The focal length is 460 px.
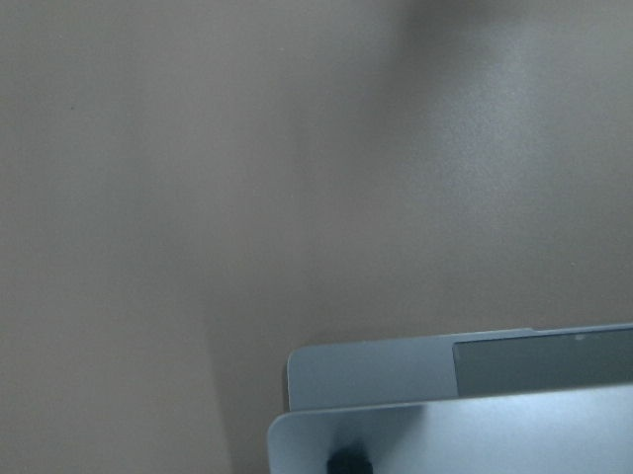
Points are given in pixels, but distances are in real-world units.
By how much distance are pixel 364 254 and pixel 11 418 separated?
20.9 centimetres

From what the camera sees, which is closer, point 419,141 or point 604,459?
point 604,459

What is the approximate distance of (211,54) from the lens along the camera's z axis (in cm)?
28.4

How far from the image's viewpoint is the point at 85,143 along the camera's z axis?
0.903 feet

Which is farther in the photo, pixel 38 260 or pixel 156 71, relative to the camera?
pixel 156 71

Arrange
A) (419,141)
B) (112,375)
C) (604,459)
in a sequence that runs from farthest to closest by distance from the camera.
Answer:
(419,141) → (112,375) → (604,459)

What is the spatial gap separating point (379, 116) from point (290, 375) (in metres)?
0.156

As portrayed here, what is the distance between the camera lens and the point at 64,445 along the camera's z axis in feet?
0.788

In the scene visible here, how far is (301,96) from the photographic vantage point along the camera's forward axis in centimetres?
27.7

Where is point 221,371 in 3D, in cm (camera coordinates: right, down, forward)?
(-5.1, 7.0, 24.5)

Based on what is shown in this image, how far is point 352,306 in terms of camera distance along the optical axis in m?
0.250

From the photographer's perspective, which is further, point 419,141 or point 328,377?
point 419,141

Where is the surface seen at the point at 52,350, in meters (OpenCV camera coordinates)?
(-0.144, 0.060, 0.251)

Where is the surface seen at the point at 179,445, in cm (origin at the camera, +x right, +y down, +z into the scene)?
(-7.1, 10.7, 23.8)

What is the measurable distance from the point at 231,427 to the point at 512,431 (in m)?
0.137

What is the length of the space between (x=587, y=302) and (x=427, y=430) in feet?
0.374

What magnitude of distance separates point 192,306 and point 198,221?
0.158 feet

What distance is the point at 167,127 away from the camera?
275 millimetres

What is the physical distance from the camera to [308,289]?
0.253 meters

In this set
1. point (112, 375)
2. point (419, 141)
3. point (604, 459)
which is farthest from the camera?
point (419, 141)

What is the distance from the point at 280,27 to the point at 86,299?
0.653ft

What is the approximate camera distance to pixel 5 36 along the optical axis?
29.2 centimetres

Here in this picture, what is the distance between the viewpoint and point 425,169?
0.265 m
